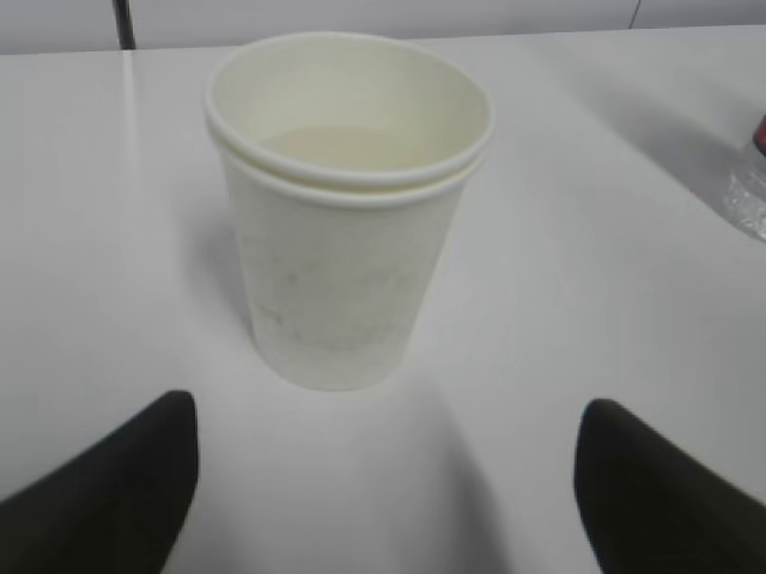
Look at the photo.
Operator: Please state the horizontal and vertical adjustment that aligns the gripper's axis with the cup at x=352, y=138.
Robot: The offset is 12 mm to the left and 46 mm up.
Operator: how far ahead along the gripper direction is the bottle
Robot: Looks like 162 mm.
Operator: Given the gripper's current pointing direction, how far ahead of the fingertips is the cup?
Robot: I'd say 77 mm.
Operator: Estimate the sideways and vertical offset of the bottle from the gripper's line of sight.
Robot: Translate 161 mm to the right and 6 mm up.
